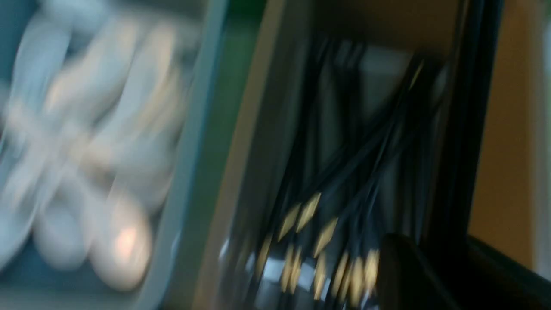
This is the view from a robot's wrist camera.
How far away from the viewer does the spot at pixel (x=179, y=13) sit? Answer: 14.5 inches, roughly.
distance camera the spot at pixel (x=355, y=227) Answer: Around 12.7 inches.
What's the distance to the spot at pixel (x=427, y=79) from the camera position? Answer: Maybe 14.5 inches.
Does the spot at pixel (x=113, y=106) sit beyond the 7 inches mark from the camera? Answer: Yes
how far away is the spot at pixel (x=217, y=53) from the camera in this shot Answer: Somewhere near 11.6 inches.
